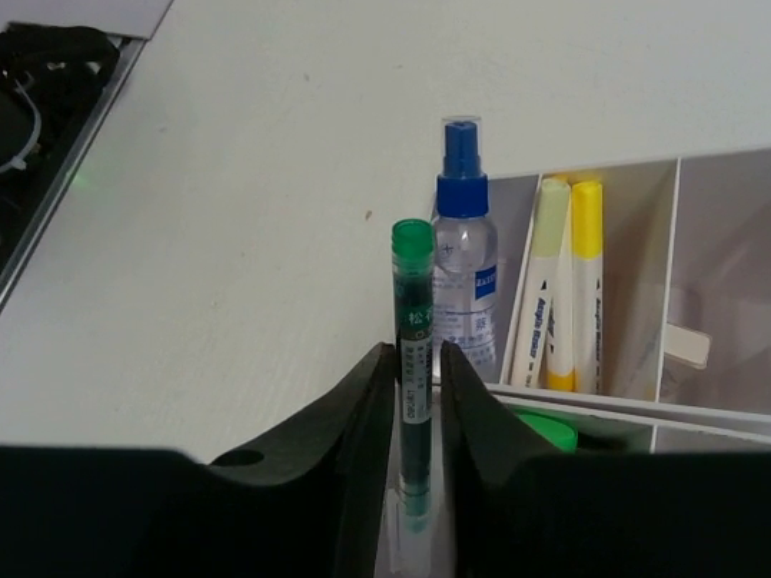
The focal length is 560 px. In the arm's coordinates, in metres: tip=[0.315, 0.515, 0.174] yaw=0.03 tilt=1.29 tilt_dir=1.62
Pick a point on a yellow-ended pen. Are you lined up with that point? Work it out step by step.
Yellow-ended pen: at (588, 192)
Going straight down, the gripper lands at: (417, 357)
Gap right in the picture ≈ 0.060 m
Gap up in the picture ≈ 0.081 m
Picture right, in the arm's axes = (cos(yaw), sin(yaw)) = (cos(0.03), sin(0.03)) = (1.000, 0.030)
Picture up, in the arm's axes = (-sin(yaw), cos(yaw)) = (-0.030, 1.000)
Move = gap right · picture right + gap up · picture up = 0.060 · (1.000, 0.030) + 0.081 · (-0.030, 1.000) = (0.058, 0.083) m
New position = tip + move = (0.315, 0.515) + (0.058, 0.083) = (0.373, 0.598) m
Distance to move = √(0.058² + 0.083²) = 0.101 m
Lined up (within 0.02 m)? 0.101 ≥ 0.02, so no
